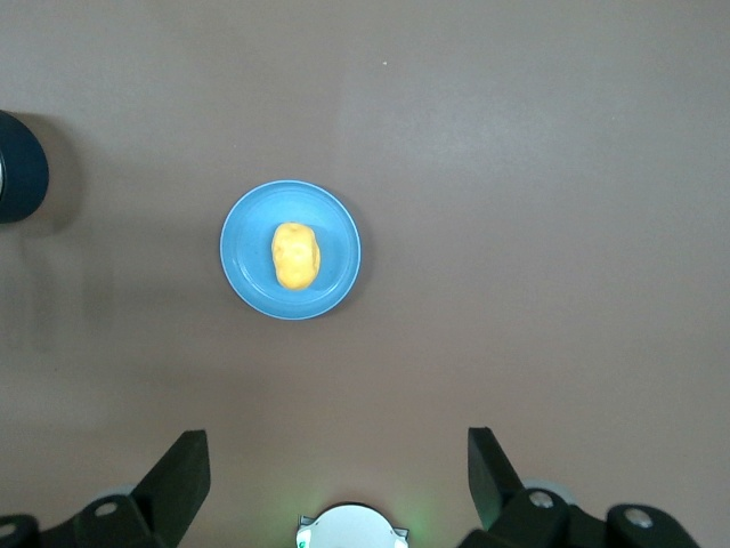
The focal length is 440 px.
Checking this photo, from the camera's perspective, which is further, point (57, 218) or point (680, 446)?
point (680, 446)

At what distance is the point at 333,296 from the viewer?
0.637 meters

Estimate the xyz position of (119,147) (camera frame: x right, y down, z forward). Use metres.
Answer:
(-0.350, -0.180, 0.615)

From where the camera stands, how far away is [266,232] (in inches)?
24.79

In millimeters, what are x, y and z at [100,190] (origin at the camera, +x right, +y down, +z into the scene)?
(-383, -123, 629)

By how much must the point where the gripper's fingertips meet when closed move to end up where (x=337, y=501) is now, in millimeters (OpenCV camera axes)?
(-40, 314, 563)

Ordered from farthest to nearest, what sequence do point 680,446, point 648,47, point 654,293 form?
point 680,446
point 654,293
point 648,47

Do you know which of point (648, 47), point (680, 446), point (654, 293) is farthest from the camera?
point (680, 446)

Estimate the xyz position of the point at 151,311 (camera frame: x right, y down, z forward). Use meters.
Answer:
(-0.329, 0.054, 0.666)

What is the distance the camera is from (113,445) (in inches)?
28.33

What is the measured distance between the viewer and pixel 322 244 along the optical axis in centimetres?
62.9

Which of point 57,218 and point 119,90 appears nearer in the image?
point 119,90

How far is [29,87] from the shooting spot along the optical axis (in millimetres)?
601

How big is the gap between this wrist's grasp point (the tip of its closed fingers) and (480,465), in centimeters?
5.6

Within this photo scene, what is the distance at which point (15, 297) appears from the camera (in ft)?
2.190

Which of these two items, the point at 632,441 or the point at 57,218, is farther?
the point at 632,441

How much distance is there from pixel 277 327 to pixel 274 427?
0.554ft

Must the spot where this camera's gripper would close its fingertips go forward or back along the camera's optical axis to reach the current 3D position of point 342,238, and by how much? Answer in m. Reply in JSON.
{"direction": "forward", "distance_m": 0.460}

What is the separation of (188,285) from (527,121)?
21.02 inches

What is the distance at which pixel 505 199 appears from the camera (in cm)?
61.3

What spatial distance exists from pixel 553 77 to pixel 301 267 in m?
0.417

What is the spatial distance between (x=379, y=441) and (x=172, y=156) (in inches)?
20.70

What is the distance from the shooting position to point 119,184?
62.6 cm

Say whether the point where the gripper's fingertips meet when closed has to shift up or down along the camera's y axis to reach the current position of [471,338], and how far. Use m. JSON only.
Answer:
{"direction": "down", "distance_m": 0.034}

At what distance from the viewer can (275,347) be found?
0.672 metres

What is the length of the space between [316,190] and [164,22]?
0.968ft

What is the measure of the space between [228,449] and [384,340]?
31.5 centimetres
